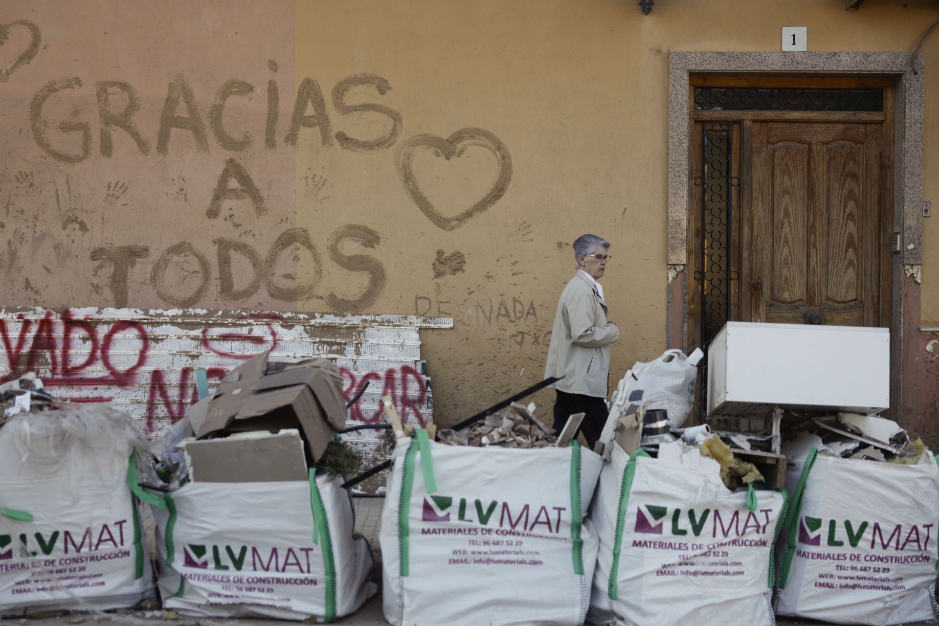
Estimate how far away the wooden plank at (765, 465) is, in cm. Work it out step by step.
Opposite edges: (734, 456), (785, 456)
True size ≈ 20.7 cm
Apparent size = 785 − 734 = 51 px
Focal length ≈ 860 px
Depth = focal length × true size ÷ apparent size = 860 × 20.7 ÷ 51 = 349.1 cm
